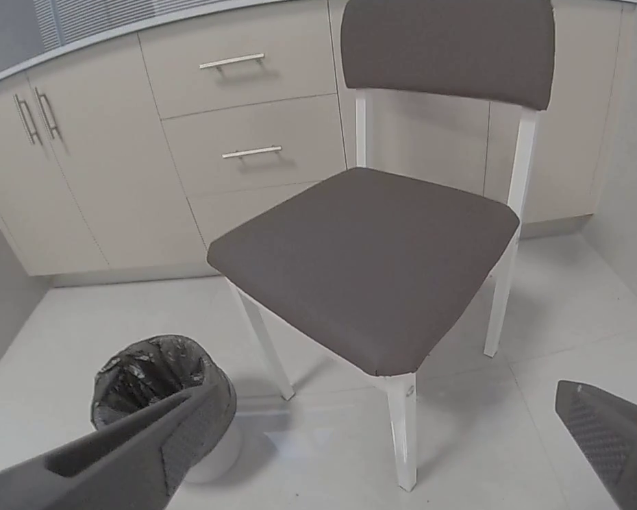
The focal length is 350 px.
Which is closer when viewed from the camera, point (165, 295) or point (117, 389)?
point (117, 389)

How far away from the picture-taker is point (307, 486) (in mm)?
651

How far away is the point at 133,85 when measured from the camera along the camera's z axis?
0.782 meters

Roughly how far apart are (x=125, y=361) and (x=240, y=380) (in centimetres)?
30.9

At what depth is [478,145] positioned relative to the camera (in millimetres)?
824

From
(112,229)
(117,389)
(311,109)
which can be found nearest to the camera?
(117,389)

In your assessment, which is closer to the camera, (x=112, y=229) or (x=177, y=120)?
(x=177, y=120)

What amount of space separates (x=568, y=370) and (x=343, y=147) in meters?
0.781

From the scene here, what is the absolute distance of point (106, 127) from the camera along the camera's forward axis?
2.798 feet

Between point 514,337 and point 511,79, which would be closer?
point 511,79

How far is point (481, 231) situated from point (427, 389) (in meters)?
0.448

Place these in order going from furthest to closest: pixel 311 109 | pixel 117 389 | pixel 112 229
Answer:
pixel 112 229, pixel 311 109, pixel 117 389

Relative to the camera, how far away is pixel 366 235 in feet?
1.672

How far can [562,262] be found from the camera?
38.74 inches

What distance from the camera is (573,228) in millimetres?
1039

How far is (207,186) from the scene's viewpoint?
0.949 meters

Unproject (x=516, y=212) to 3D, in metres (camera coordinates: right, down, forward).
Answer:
(0.324, -0.065, 0.523)

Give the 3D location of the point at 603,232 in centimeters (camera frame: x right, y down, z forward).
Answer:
(89.5, -5.0, 90.1)

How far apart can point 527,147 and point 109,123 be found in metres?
0.970

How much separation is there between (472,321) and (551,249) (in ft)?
1.463

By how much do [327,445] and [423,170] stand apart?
0.695 meters

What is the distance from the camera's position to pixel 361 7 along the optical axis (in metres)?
0.540

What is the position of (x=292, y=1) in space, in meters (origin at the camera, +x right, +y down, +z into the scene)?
(-0.075, -0.534, 0.650)
